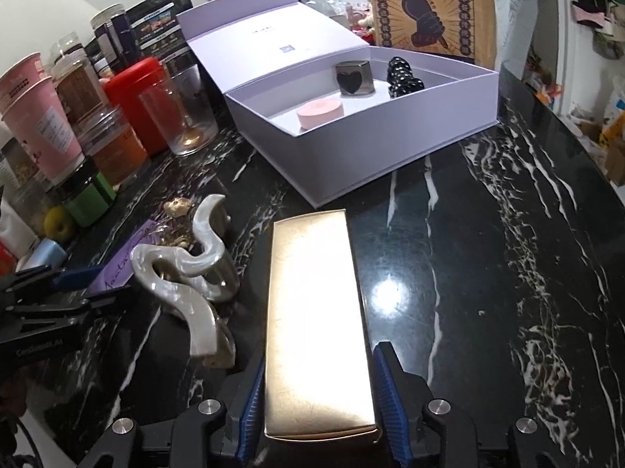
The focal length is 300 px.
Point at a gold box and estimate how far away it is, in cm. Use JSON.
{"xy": [318, 380], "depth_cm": 9.2}
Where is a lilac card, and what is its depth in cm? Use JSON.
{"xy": [117, 272], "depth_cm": 20.5}
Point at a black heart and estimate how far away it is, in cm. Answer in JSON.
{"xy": [350, 83], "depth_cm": 33.3}
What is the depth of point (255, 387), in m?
0.090
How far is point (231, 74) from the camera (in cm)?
32.2
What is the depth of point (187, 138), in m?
0.333
